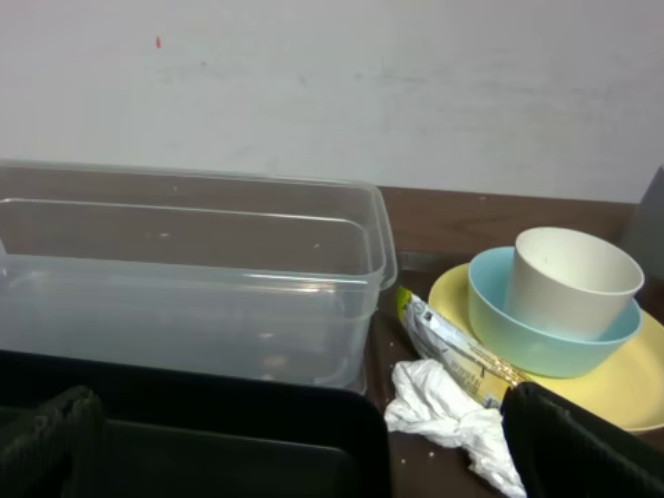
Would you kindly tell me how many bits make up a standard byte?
Eight bits.

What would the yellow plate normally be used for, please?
A plate is normally used for serving or holding food.

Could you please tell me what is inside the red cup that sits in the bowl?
The cup is actually white, not red.

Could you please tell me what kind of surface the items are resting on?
The items are resting on a dark brown surface that looks like a tabletop.

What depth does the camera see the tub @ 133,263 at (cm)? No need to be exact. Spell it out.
twenty-four centimetres

